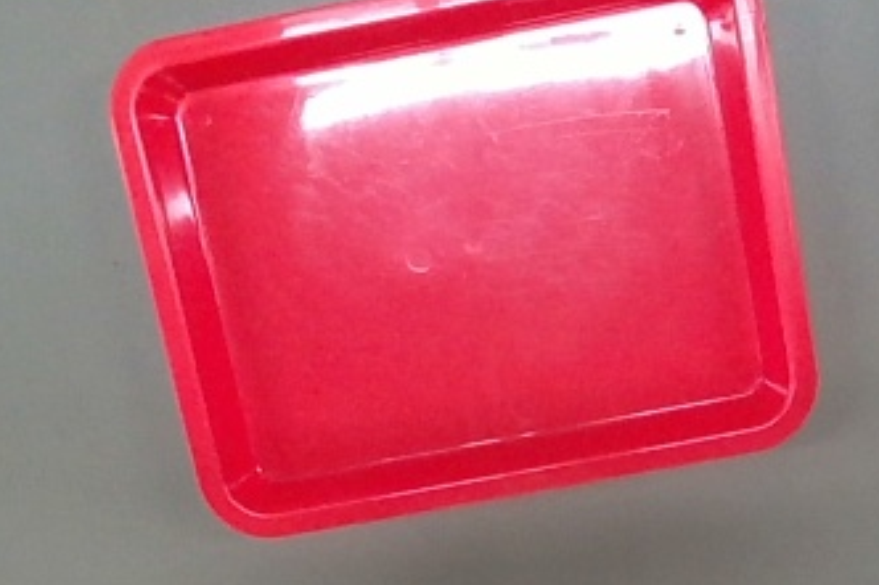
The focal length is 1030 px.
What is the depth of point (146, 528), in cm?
57.4
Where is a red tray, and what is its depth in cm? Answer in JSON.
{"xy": [475, 236], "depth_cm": 54.8}
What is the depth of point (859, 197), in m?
0.549
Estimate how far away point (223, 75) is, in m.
0.528
